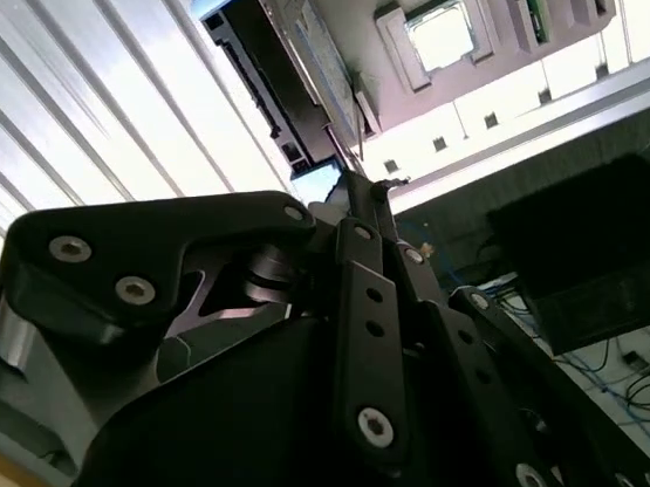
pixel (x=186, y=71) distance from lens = 0.316 m.
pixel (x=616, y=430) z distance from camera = 0.092 m.
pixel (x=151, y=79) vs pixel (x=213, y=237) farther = Pixel (x=151, y=79).
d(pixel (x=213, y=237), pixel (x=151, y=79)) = 0.271 m.
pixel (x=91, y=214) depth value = 0.082 m.
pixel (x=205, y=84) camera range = 0.321 m.
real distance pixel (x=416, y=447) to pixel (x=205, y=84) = 0.303 m.
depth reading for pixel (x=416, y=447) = 0.072 m.
